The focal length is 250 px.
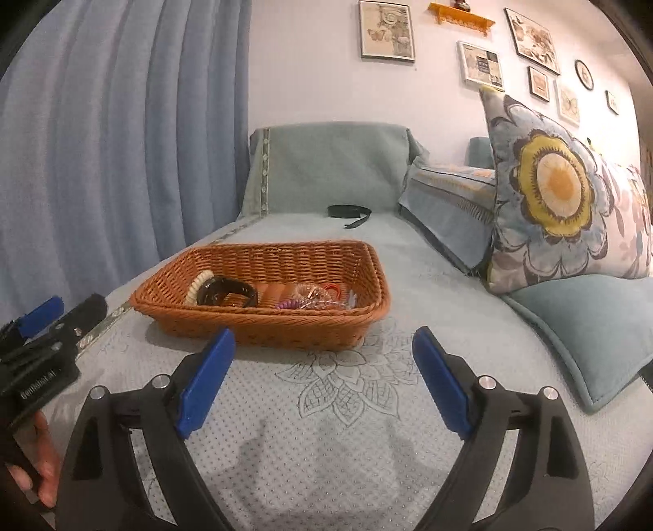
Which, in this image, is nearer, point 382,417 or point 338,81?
point 382,417

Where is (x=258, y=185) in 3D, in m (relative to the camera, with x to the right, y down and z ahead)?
(-0.325, -0.389, 1.150)

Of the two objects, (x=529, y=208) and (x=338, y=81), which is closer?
(x=529, y=208)

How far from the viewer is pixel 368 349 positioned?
0.833 ft

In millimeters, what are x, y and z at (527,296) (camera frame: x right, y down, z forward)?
(330, 51, 310)

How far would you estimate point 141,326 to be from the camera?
27.7 centimetres

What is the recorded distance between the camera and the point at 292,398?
19.1cm

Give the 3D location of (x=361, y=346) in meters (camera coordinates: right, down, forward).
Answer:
(0.038, 0.087, 0.257)

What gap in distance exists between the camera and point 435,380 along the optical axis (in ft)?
0.268

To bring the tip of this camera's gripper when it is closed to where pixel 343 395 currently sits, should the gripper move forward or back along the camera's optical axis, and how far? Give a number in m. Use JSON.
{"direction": "forward", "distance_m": 0.067}

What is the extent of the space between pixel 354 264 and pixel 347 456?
0.261 m

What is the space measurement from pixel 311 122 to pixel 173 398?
131.8cm

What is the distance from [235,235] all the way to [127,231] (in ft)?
1.153

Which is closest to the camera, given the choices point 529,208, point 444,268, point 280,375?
point 280,375

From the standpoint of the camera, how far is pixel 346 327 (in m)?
0.216

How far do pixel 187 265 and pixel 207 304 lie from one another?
0.125 m

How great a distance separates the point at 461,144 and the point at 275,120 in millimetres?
1059

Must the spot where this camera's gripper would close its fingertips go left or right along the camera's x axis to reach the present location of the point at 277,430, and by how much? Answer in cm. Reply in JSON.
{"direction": "left", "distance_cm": 3.8}

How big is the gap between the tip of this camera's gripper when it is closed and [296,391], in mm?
105

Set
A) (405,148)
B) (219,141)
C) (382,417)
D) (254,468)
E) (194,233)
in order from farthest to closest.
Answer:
(405,148) → (219,141) → (194,233) → (382,417) → (254,468)

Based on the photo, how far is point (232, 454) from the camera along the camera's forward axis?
136mm

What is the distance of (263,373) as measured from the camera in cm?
21.9

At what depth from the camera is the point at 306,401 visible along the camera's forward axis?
0.619ft

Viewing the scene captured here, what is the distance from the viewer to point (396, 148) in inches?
42.66

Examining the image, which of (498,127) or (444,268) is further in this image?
(444,268)

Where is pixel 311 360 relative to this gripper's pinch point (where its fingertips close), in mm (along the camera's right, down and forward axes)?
(-15, 58, 110)

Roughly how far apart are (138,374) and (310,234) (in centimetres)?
58.0
